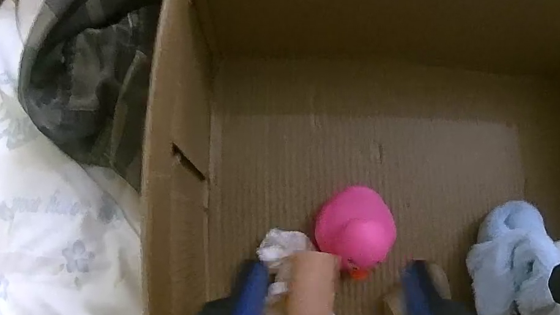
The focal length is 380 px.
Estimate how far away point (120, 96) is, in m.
0.195
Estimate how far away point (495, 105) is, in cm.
25.7
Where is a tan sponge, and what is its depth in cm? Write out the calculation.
Pixel: (311, 304)
Edges: (285, 302), (334, 306)
Size in the image = sqrt((334 - 285)^2 + (306 - 302)^2) = 49 px
Actual size: about 2.4 cm
Depth = focal length * actual size / size in the image = 380 * 2.4 / 49 = 18.6 cm
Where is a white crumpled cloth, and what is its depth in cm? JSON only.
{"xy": [279, 246], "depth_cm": 19.1}
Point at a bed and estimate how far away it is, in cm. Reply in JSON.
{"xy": [26, 236], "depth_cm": 18.8}
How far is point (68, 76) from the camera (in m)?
0.199
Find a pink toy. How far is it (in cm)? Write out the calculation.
Pixel: (355, 227)
Edges: (324, 203), (388, 254)
Size in the image = sqrt((388 - 324)^2 + (254 - 203)^2) = 82 px
Actual size: about 4.4 cm
Depth = focal length * actual size / size in the image = 380 * 4.4 / 82 = 20.4 cm
